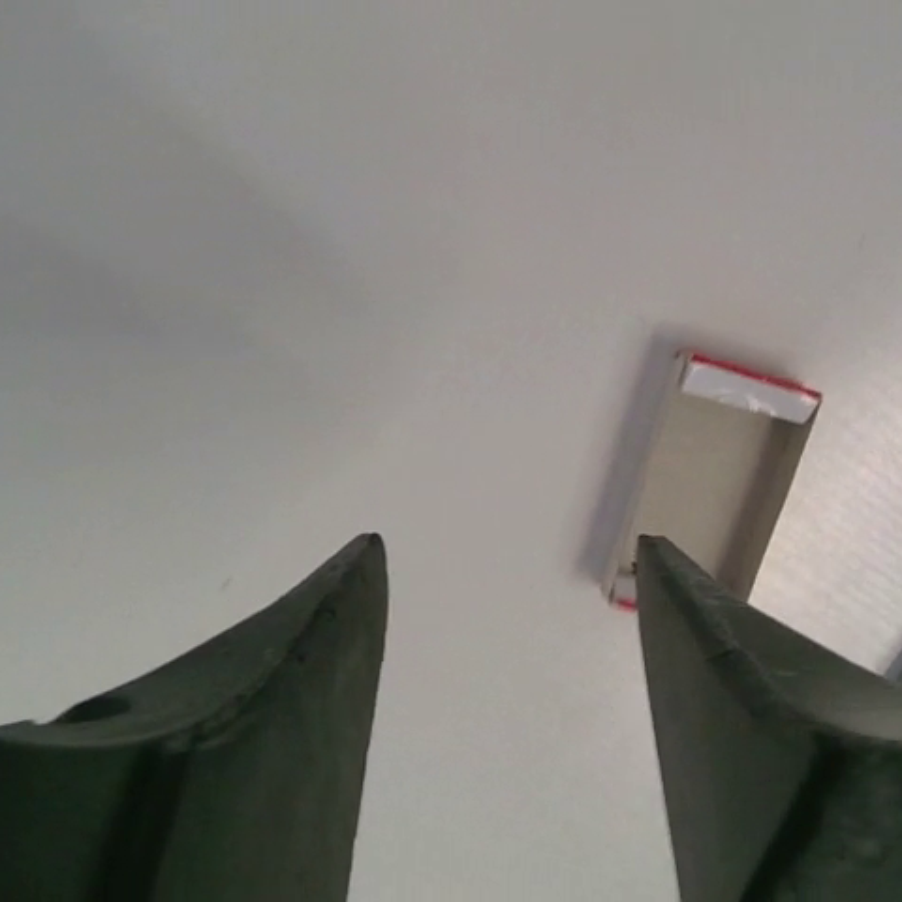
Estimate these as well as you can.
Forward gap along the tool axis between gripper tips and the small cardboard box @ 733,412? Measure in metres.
about 0.062 m
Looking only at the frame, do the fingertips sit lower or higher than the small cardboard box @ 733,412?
lower
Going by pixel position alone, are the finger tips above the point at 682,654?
yes
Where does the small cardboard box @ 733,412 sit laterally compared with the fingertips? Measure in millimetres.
58 mm right
